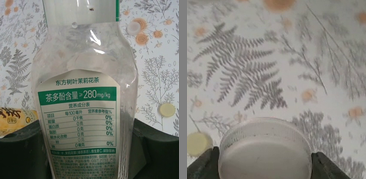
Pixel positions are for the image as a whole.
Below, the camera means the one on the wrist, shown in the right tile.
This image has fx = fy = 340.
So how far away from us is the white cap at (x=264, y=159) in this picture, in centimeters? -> 13 centimeters
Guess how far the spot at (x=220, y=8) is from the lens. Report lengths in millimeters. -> 496 millimeters
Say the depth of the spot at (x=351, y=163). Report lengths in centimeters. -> 39 centimeters
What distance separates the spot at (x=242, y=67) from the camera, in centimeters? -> 45 centimeters
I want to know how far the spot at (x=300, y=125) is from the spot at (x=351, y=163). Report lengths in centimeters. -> 8 centimeters
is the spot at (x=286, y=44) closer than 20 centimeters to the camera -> no
